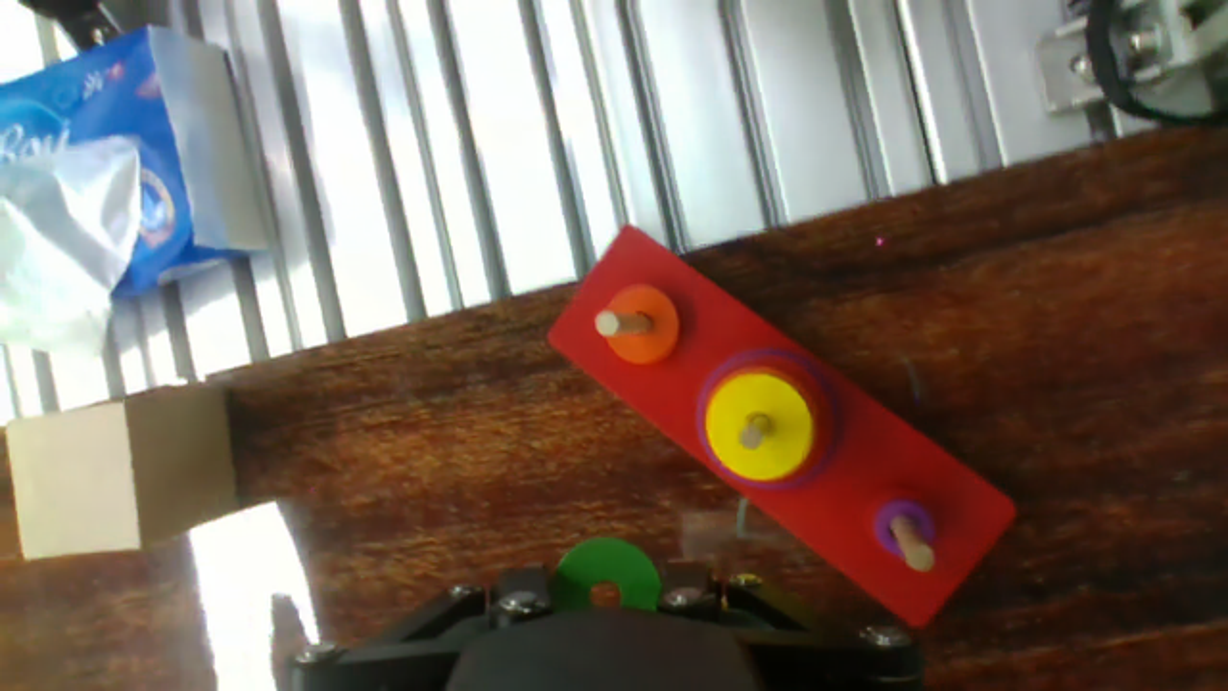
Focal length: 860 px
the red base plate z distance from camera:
32 cm.
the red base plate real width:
6 cm.
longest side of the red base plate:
18 cm.
